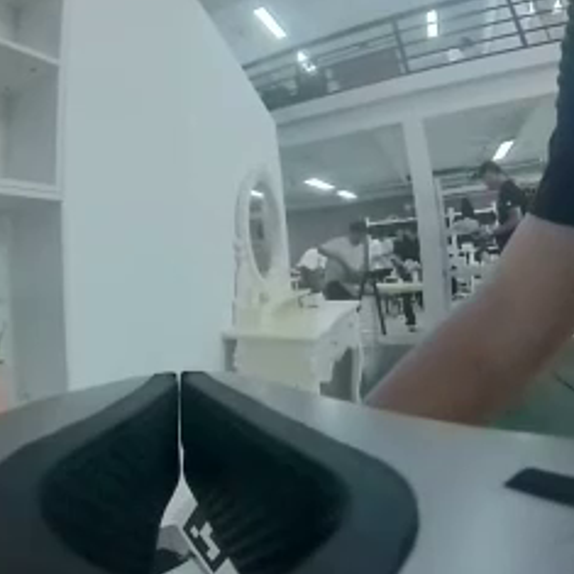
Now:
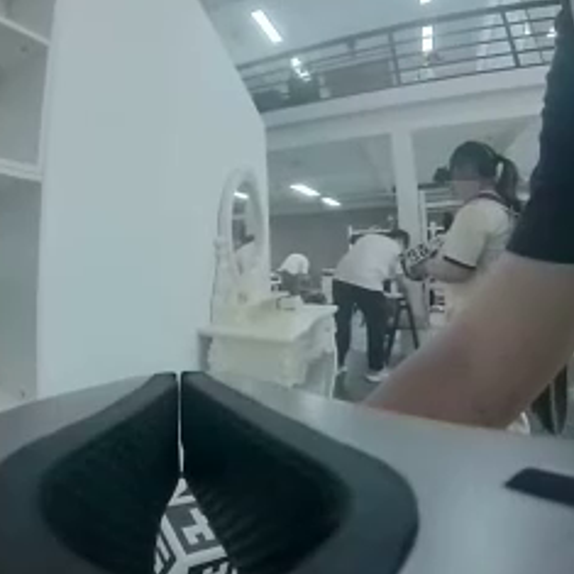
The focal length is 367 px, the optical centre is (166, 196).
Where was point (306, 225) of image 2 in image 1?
[323, 220]
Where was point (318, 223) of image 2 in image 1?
[335, 216]
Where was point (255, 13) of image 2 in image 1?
[257, 11]
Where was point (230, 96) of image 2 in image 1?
[239, 98]
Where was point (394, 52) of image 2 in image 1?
[400, 40]
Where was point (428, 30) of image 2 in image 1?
[432, 16]
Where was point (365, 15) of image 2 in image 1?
[368, 6]
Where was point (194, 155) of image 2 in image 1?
[208, 159]
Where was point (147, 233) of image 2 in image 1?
[167, 241]
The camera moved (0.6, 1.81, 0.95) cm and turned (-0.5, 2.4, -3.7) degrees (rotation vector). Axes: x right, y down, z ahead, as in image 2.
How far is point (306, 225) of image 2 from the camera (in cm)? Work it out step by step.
Same point in image 1: (323, 220)
Lens distortion: too large to triangulate
Estimated depth ~ 498.7 cm
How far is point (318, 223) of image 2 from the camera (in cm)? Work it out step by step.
Same point in image 1: (335, 216)
Lens distortion: too large to triangulate
Estimated depth ~ 488.9 cm
